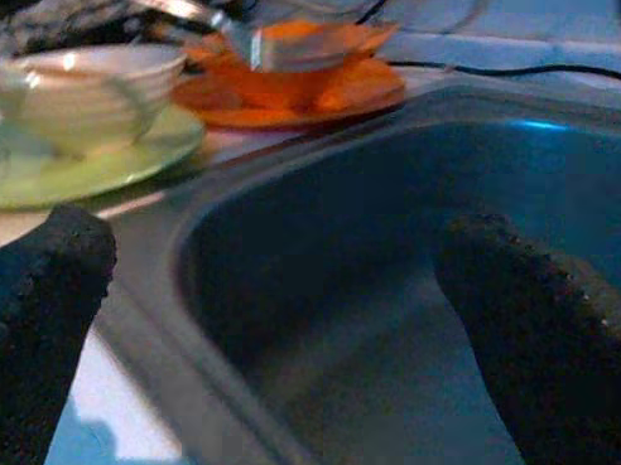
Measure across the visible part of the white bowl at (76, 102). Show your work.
True span: about 12.1 cm
Endpoints: (0, 112), (170, 90)
Apparent span = sqrt((170 - 0)^2 + (112 - 90)^2) = 171 px
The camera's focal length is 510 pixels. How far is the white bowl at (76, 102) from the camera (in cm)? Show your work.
Depth = focal length * true span / apparent span = 510 * 12.1 / 171 = 36.1 cm
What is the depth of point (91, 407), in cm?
17.9
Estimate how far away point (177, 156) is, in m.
0.34
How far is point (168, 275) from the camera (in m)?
0.25
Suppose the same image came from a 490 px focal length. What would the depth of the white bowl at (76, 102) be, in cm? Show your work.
Depth = focal length * true span / apparent span = 490 * 12.1 / 171 = 34.7 cm
